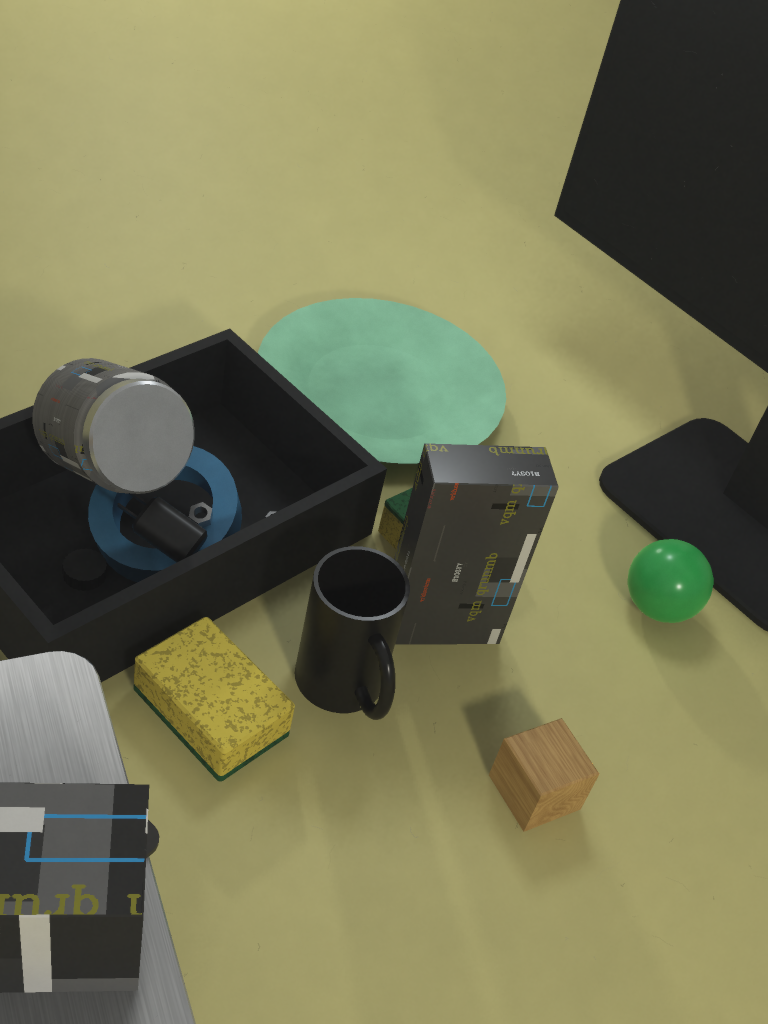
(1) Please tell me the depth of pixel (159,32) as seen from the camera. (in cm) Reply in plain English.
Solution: It's about 157.4 centimetres away.
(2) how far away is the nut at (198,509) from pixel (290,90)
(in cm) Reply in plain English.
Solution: They're about 77.2 centimetres apart.
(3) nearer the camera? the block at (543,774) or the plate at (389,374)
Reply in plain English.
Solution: Closer: the block
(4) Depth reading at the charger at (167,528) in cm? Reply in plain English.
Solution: Looks like 90.9 centimetres.
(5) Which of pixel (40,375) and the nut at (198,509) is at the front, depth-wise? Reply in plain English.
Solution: Should be the nut at (198,509).
